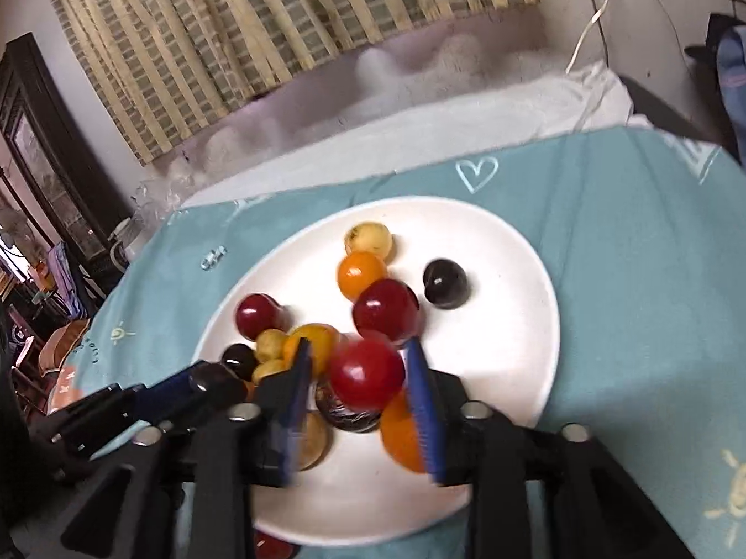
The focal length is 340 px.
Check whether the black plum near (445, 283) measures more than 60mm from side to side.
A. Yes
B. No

B.

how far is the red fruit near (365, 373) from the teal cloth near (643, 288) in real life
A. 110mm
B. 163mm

B.

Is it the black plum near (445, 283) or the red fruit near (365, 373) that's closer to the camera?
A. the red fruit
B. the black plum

A.

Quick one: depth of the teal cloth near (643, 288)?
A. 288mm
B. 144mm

B.

